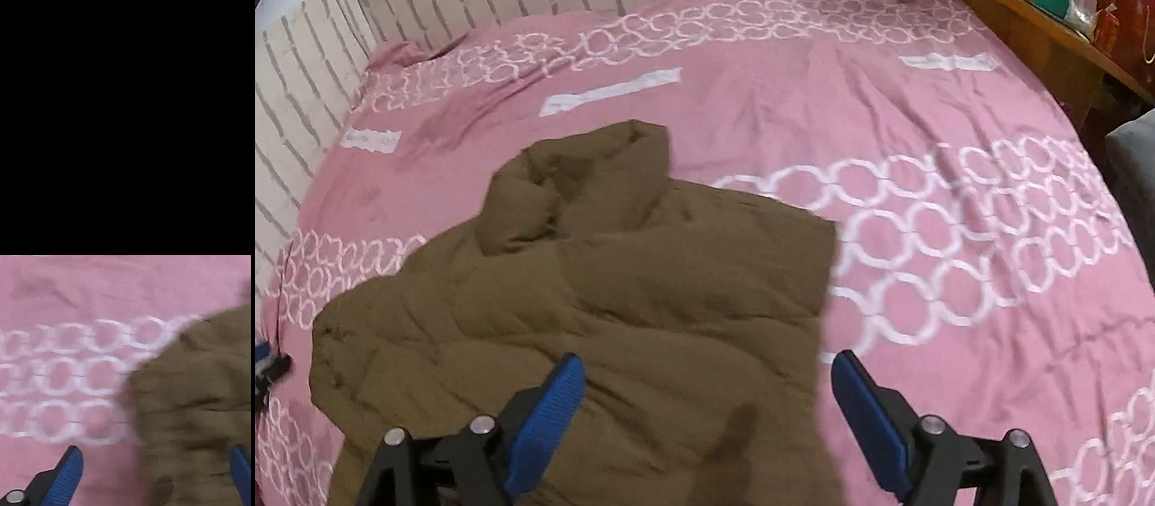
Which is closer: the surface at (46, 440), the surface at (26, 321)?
The nearer one is the surface at (46, 440).

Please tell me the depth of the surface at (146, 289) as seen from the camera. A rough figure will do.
It's about 40 centimetres away.

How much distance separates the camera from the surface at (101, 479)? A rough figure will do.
Estimated at 26 centimetres.

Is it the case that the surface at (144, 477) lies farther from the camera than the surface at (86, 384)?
No.

